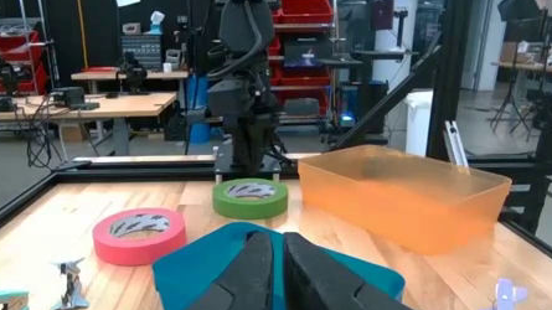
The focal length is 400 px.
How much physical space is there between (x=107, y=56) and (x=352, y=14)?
262.2 centimetres

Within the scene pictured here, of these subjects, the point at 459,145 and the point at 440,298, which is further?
the point at 459,145

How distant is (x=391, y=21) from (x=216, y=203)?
3.518m

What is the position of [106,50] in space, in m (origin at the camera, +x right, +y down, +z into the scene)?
(-1.869, -1.149, 4.346)

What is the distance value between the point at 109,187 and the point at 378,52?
3275 mm

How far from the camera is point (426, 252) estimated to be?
19.50 inches

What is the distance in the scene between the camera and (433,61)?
75.0 cm

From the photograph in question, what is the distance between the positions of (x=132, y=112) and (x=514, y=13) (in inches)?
154.95

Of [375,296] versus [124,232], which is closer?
[375,296]

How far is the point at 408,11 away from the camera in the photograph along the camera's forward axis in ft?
12.538

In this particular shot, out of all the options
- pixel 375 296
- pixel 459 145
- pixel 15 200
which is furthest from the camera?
pixel 459 145

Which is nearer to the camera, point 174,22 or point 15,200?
point 15,200

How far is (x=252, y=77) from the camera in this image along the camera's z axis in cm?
51.5

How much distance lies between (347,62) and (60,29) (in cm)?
305.1

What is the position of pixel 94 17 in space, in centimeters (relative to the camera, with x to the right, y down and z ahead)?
(-194.5, -146.9, 425.2)

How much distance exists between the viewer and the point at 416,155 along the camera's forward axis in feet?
2.256

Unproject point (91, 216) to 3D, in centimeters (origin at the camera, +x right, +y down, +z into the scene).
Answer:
(-28.3, 9.3, 58.7)

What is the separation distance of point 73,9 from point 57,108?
2.758 metres

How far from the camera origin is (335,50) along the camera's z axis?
4.027m

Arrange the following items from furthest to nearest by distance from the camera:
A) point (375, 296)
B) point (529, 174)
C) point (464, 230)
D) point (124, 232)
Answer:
point (529, 174) > point (464, 230) > point (124, 232) > point (375, 296)

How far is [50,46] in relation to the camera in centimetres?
420.1

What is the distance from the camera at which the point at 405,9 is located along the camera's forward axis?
3835mm

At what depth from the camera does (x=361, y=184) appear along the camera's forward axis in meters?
0.549
